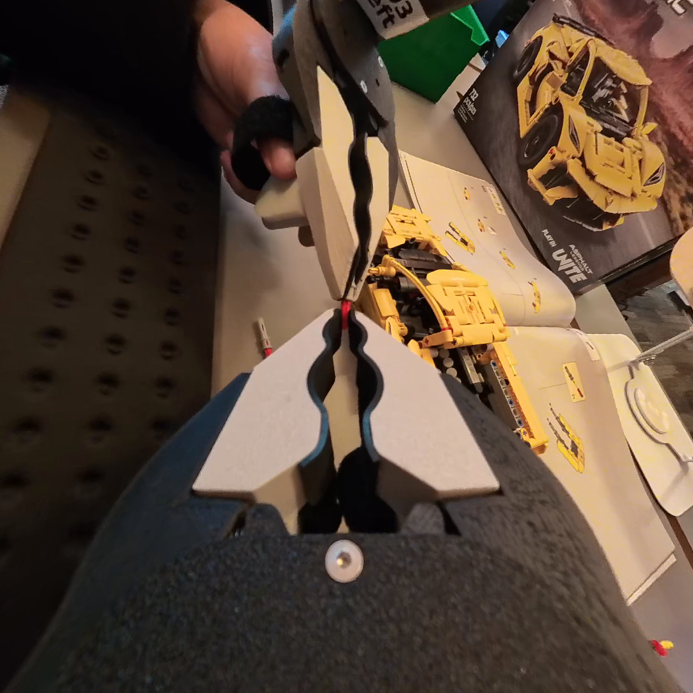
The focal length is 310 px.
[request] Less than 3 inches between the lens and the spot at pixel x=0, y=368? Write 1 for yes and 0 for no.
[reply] 0
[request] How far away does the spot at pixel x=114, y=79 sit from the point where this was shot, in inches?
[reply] 7.9 inches
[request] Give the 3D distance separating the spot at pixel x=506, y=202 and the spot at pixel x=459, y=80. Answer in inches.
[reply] 13.9 inches
